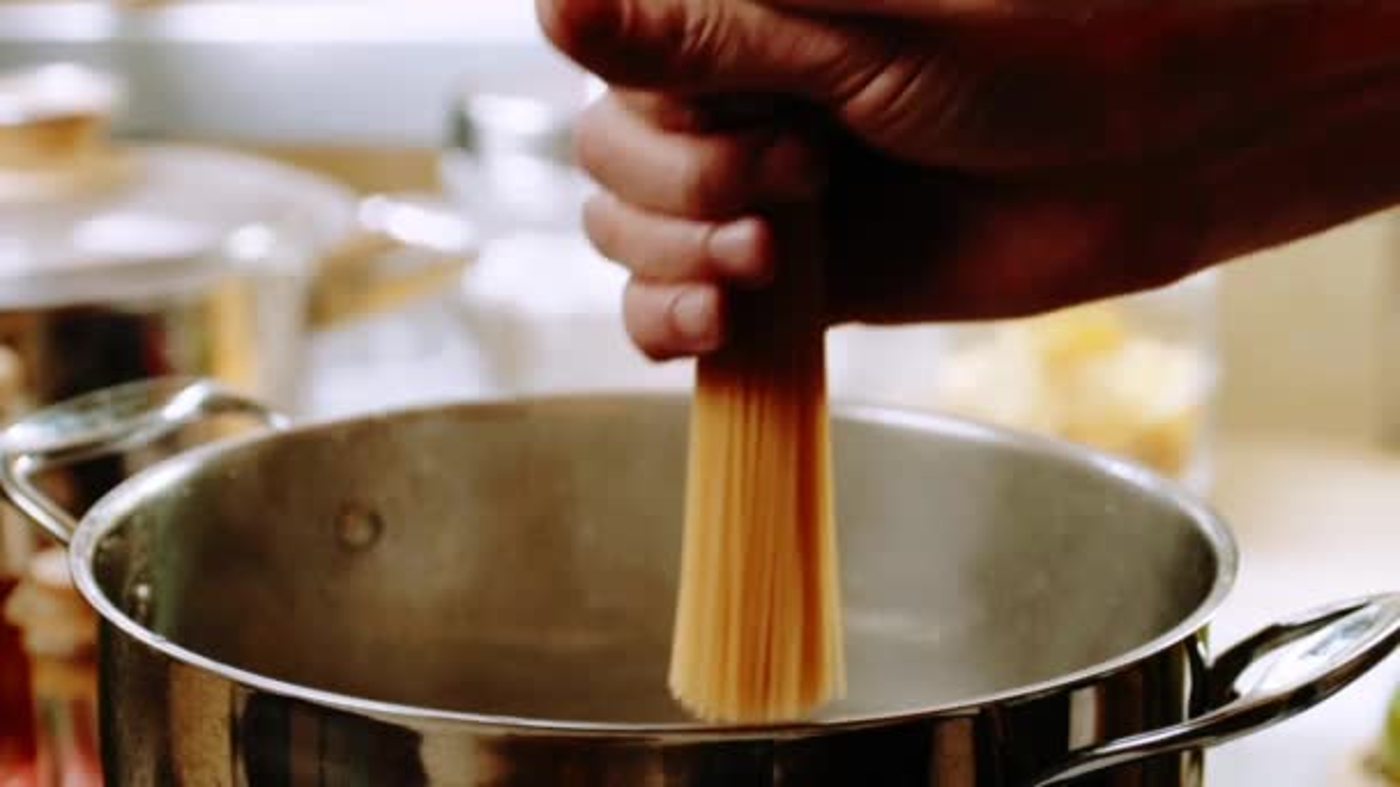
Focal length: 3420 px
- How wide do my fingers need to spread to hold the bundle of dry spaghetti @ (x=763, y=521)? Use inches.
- 1.2 in
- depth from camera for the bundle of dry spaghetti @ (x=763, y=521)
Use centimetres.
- 73.0 cm
